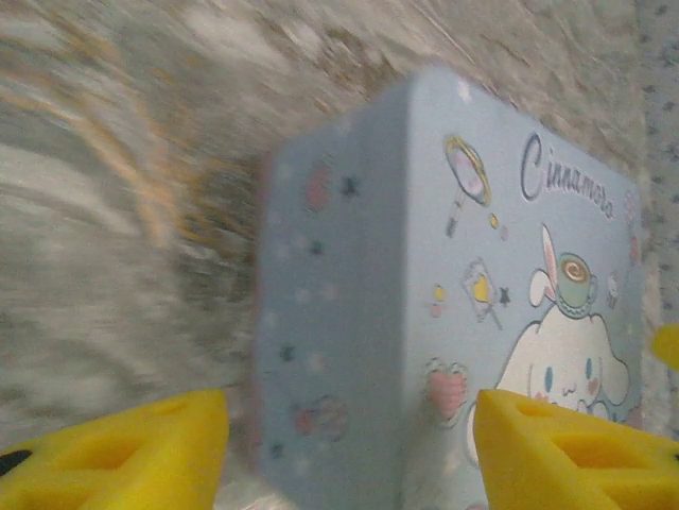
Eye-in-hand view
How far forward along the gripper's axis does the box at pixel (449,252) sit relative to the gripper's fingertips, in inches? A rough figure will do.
Around 1 in
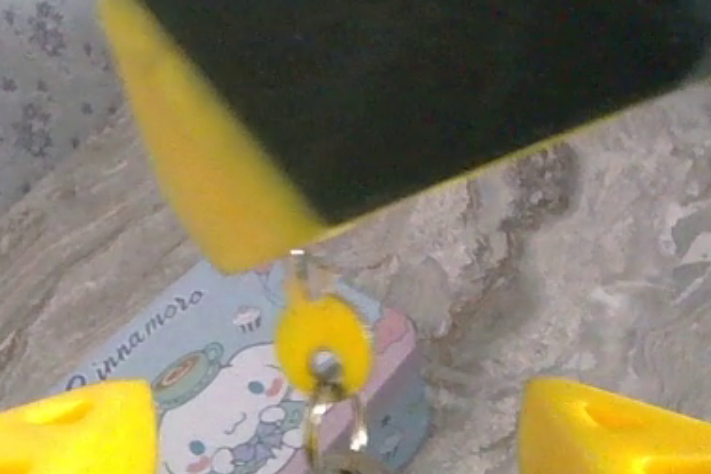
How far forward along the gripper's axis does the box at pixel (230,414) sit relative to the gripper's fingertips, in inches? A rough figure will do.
Around 6 in
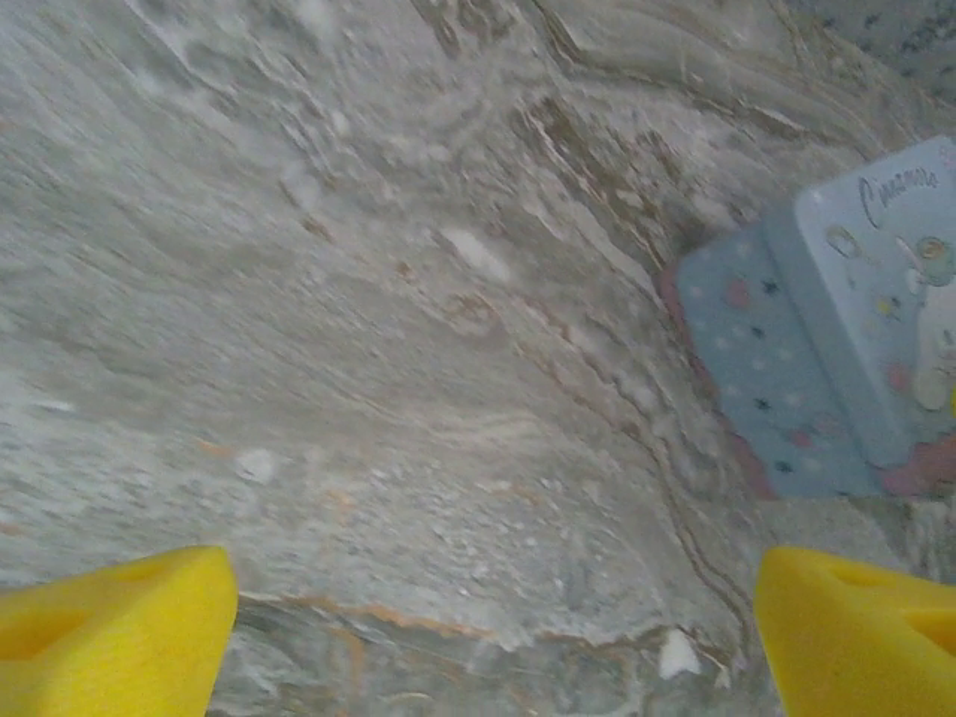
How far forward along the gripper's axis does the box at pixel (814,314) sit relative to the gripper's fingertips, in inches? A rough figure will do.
Around 6 in
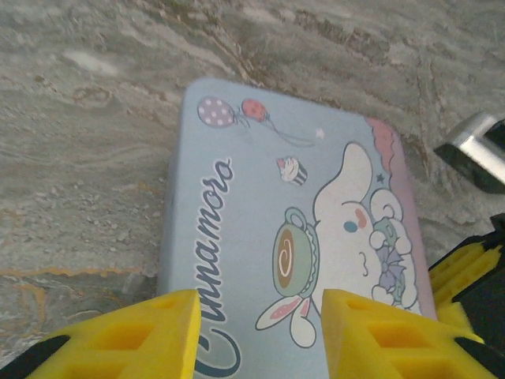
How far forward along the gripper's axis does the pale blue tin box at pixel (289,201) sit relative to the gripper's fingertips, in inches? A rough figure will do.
Around 2 in
